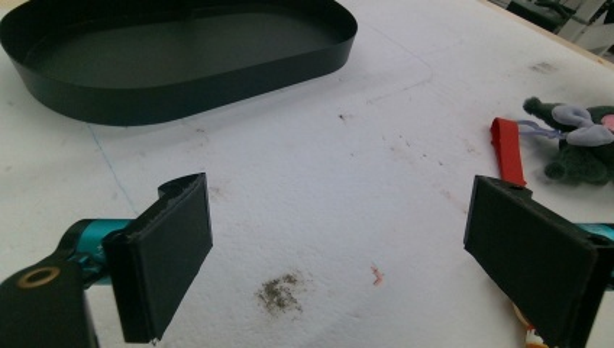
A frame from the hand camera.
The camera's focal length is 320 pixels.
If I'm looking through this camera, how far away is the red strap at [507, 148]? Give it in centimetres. 26.7
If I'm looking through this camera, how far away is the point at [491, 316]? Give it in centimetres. 17.7
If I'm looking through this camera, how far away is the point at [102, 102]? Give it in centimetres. 19.8
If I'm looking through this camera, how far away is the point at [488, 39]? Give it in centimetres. 45.9
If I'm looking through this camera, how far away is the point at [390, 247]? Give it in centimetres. 19.4
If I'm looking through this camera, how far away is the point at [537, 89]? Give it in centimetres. 38.2
